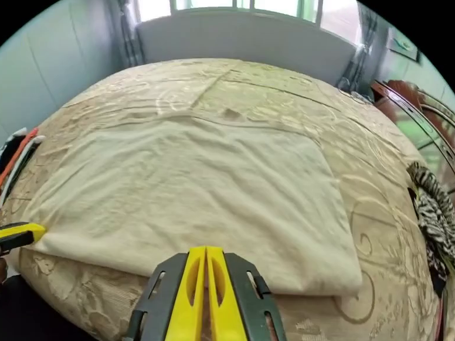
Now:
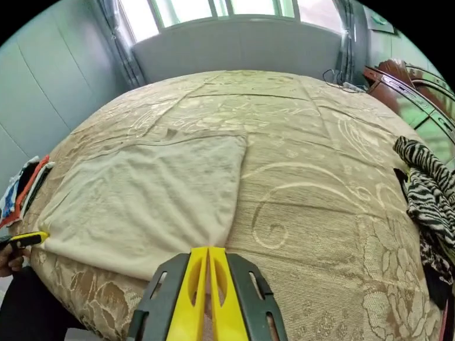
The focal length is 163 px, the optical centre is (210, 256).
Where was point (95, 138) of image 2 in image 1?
[104, 108]
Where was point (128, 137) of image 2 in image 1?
[159, 109]
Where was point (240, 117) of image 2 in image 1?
[294, 115]
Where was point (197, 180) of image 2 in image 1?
[303, 179]
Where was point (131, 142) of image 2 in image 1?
[176, 113]
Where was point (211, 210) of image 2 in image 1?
[333, 217]
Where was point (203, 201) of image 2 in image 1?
[321, 206]
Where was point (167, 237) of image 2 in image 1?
[301, 243]
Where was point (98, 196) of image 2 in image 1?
[151, 173]
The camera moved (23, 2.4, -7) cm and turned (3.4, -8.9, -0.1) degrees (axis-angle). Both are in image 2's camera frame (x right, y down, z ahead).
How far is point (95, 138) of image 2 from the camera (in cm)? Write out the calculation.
In image 1: (104, 108)
Lens distortion: too large to triangulate
Estimated depth ~ 59.0 cm
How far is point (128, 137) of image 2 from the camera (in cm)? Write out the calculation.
In image 1: (159, 109)
Lens distortion: too large to triangulate
Estimated depth ~ 48.3 cm
